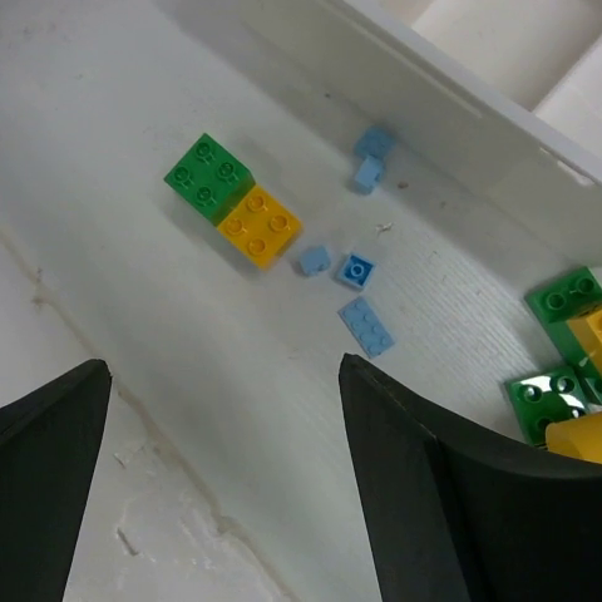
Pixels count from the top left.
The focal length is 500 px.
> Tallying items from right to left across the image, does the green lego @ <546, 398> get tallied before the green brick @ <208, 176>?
Yes
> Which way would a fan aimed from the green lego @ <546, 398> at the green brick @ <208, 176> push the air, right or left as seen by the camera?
Left
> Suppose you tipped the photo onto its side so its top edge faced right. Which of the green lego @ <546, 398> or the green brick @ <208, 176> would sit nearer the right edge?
The green brick
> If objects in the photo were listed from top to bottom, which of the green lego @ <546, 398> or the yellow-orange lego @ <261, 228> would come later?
The green lego
